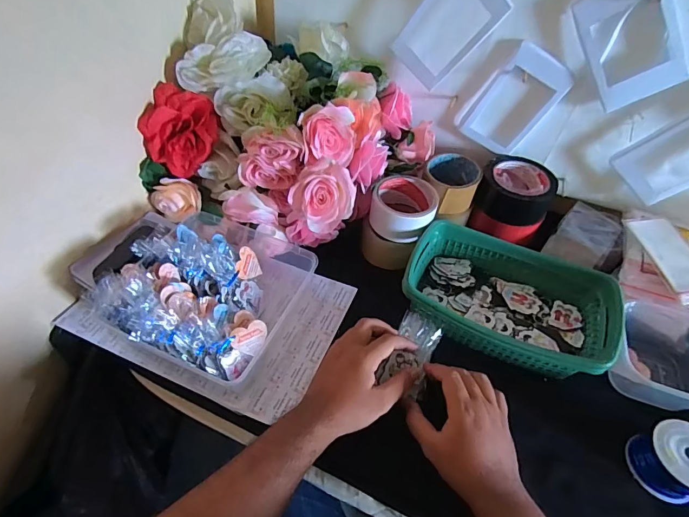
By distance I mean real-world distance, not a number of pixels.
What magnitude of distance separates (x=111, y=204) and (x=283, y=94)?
0.886 ft

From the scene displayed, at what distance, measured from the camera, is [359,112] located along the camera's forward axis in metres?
0.52

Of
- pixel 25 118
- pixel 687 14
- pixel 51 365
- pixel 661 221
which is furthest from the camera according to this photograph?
pixel 661 221

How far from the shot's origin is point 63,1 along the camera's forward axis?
1.280ft

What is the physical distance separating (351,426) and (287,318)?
17.4 cm

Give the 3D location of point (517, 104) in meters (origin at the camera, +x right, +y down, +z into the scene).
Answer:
(0.247, -0.219, 0.584)

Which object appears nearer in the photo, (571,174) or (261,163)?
(261,163)

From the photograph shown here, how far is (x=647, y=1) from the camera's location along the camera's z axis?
0.47 meters

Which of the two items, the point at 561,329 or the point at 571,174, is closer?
the point at 561,329

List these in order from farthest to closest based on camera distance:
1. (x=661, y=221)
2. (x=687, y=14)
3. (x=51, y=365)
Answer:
(x=661, y=221), (x=51, y=365), (x=687, y=14)

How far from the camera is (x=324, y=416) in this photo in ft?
1.28

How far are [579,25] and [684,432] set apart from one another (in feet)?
1.54

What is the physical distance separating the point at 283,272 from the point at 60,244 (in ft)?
0.92

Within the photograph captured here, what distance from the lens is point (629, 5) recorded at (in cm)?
47.1

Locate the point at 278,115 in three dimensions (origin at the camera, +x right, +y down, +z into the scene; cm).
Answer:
(-8.0, -17.1, 48.4)

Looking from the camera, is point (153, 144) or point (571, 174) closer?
point (153, 144)

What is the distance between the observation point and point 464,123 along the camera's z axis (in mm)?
629

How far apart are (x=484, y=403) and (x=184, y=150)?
1.573ft

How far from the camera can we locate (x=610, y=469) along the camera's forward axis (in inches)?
17.12

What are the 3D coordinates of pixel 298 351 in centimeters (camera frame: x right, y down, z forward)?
(-5.8, 11.7, 49.4)

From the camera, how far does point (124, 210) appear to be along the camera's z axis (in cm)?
54.1

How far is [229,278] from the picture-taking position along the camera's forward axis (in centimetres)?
48.6

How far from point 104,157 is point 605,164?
68.3cm
